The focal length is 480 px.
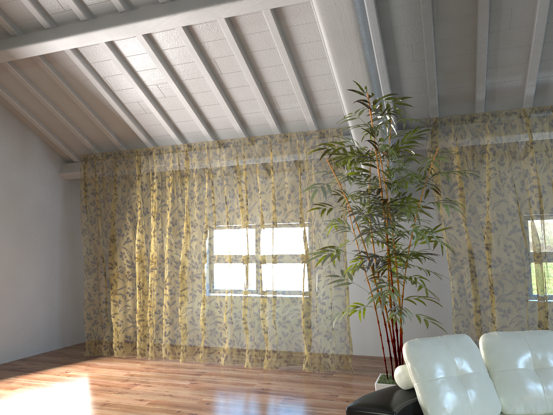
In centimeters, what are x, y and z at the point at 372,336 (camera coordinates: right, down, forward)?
(114, 153, 570)

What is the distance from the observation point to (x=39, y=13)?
175 inches

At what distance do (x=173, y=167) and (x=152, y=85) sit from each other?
9968 mm

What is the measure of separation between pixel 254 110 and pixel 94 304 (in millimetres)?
12911

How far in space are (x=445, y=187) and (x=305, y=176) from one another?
3.54 metres

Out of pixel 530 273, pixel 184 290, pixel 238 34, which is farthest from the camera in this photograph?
pixel 184 290

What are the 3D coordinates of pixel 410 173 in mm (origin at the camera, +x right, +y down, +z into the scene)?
(1013, -256, 3630)

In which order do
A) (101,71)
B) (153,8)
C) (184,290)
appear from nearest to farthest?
(153,8)
(101,71)
(184,290)

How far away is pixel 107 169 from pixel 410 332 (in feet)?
42.8

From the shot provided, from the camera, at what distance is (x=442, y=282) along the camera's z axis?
18.0ft

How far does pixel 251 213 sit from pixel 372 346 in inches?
338

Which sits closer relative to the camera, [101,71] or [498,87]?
[498,87]

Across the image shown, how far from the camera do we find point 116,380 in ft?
15.8

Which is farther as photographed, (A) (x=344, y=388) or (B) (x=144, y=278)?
(B) (x=144, y=278)

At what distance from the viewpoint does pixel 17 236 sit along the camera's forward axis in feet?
19.4

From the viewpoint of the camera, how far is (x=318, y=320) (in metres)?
12.1

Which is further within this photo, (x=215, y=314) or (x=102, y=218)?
(x=102, y=218)

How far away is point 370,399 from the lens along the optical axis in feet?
7.95

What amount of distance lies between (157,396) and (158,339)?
36.3 feet

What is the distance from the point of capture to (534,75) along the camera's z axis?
14.0 ft

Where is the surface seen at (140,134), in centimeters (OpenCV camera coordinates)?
(-166, -89, 585)

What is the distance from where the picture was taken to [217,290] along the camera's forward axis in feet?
42.7

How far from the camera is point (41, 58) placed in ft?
16.3
